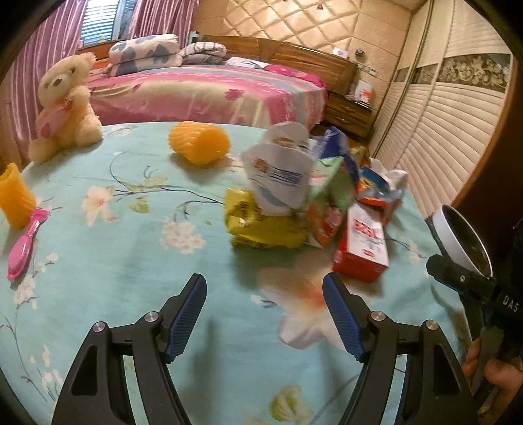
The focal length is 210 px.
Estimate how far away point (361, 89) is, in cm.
173.1
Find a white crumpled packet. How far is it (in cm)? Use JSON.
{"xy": [278, 173], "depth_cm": 14.6}
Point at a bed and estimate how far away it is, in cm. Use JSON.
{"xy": [209, 88], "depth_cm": 64.7}
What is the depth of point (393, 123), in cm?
135.0
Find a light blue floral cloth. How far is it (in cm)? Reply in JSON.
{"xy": [131, 248], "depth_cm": 16.4}
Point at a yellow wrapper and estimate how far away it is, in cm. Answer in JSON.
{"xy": [261, 226], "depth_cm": 16.8}
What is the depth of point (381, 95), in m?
1.724
